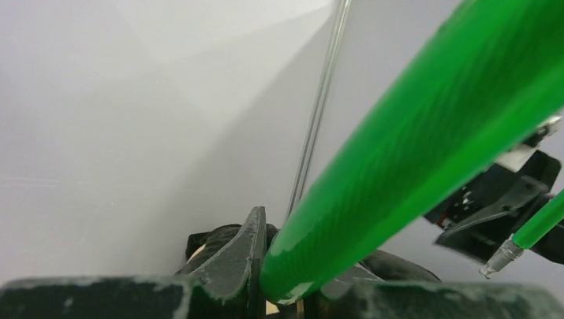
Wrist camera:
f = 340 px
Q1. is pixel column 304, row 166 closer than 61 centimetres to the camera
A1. no

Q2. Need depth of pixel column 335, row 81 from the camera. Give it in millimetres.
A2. It's about 1129 millimetres away.

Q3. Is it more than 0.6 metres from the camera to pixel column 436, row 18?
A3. yes

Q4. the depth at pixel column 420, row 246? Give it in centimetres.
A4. It's about 87.9 centimetres away.

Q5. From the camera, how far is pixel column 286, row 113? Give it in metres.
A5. About 1.059 metres from the camera.

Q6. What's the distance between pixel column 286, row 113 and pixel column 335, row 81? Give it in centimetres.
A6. It comes to 21.2 centimetres.

